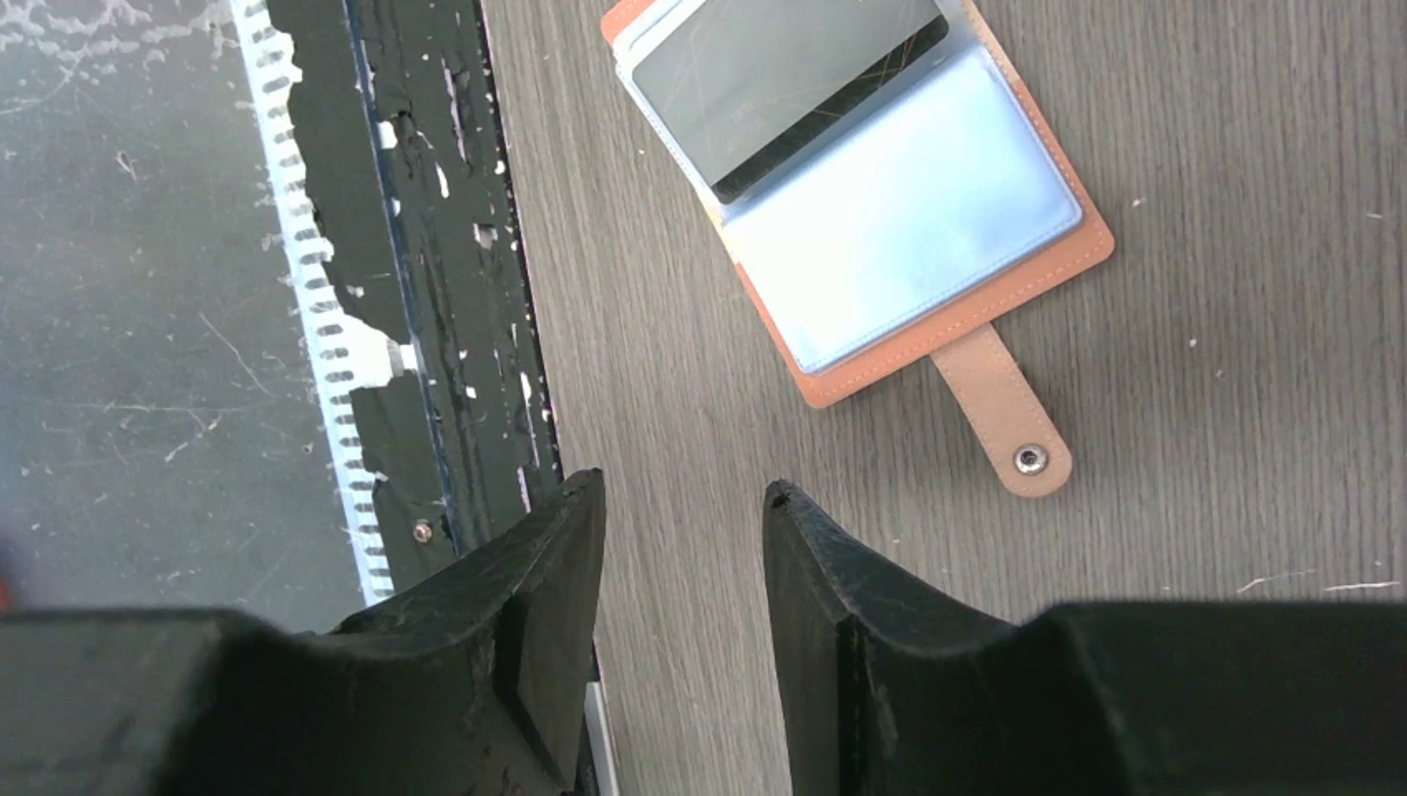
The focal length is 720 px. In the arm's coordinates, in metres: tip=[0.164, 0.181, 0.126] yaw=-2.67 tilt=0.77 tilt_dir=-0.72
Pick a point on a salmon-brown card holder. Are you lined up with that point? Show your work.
Salmon-brown card holder: at (901, 208)
Going straight down, the gripper lands at: (796, 402)
Gap right in the picture: about 0.035 m
Gap up in the picture: about 0.066 m
Picture right, in the arm's axes = (cos(yaw), sin(yaw)) = (cos(-2.67), sin(-2.67)) = (-0.891, -0.454)
Picture up, in the arm's axes = (-sin(yaw), cos(yaw)) = (0.454, -0.891)
Move = gap right * picture right + gap up * picture up = 0.035 * (-0.891, -0.454) + 0.066 * (0.454, -0.891) = (-0.001, -0.075) m
Target = tip + move = (0.164, 0.181) + (-0.001, -0.075) = (0.163, 0.106) m
Distance to move = sqrt((-0.001)^2 + (-0.075)^2) = 0.075 m
Lined up (within 0.02 m)? 0.075 >= 0.02, so no
